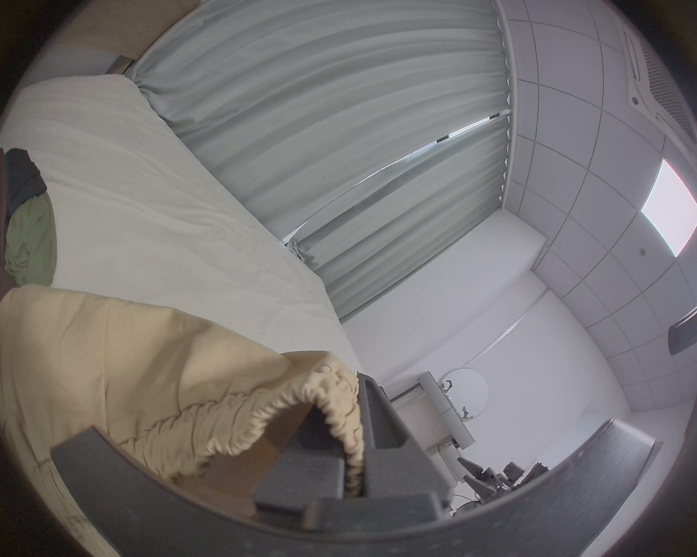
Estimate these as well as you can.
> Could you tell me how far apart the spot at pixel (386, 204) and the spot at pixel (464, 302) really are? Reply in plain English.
As the crow flies, the spot at pixel (386, 204) to the spot at pixel (464, 302) is 140 cm.
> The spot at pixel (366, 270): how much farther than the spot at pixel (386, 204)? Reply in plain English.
The extra depth of the spot at pixel (366, 270) over the spot at pixel (386, 204) is 45 cm.
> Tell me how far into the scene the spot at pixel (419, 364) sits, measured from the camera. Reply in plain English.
From the viewpoint of this photo, the spot at pixel (419, 364) is 226 cm away.
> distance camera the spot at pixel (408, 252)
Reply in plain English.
The estimated depth of the spot at pixel (408, 252) from the camera is 192 cm.
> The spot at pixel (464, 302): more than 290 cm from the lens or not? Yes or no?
No.
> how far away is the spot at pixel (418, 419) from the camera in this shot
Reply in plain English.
From the viewpoint of this photo, the spot at pixel (418, 419) is 200 cm away.
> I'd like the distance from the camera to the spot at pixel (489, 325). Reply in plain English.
The camera sees the spot at pixel (489, 325) at a depth of 215 cm.
